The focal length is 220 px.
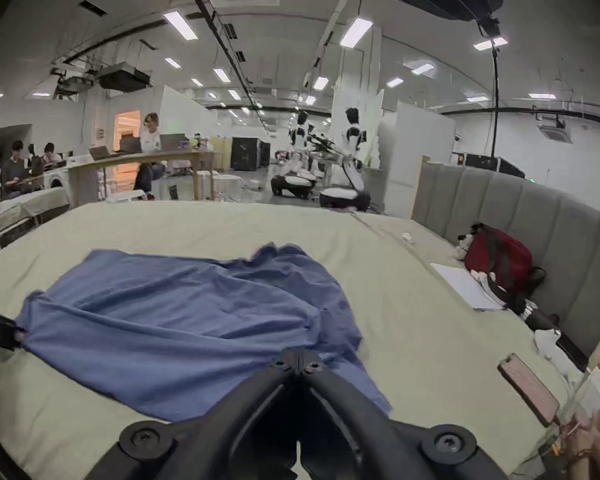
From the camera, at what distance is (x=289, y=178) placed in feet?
12.07

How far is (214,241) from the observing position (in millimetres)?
591

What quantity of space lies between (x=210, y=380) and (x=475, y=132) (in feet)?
28.00

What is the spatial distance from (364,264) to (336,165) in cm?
342.1

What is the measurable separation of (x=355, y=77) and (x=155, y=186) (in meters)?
5.51

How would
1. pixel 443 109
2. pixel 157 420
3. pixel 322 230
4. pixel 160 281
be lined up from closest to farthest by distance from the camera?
1. pixel 157 420
2. pixel 160 281
3. pixel 322 230
4. pixel 443 109

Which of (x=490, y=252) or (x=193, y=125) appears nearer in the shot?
(x=490, y=252)

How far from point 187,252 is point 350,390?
0.53 metres

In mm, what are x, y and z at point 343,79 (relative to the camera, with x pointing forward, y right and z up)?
(4826, 1145, 4340)

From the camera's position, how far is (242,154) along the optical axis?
7598 mm

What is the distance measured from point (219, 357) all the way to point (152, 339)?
0.344 feet

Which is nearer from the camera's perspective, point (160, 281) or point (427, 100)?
point (160, 281)

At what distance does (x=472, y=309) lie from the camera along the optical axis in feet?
1.26

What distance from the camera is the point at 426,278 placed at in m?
0.50

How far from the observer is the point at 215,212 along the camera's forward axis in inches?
34.34

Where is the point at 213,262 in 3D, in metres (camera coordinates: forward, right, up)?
(0.457, -0.191, -0.049)

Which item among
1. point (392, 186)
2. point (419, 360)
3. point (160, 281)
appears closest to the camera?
point (419, 360)

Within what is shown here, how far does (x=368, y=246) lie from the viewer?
2.194 feet

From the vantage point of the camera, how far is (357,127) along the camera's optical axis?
2.62 m

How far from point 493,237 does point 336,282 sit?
0.53 meters

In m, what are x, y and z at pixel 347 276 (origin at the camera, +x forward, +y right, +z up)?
(0.485, 0.107, -0.082)

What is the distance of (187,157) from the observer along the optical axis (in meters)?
1.64

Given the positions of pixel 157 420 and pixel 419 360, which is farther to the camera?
pixel 419 360
